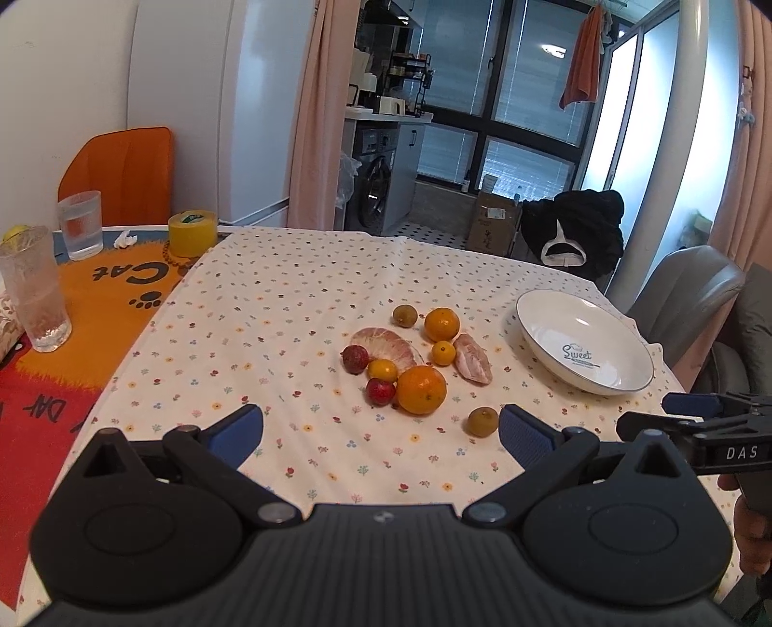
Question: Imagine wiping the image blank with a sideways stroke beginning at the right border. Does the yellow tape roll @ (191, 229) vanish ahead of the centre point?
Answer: no

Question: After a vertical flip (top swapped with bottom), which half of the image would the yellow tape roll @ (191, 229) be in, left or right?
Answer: left

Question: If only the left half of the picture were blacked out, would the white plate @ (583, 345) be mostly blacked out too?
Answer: no

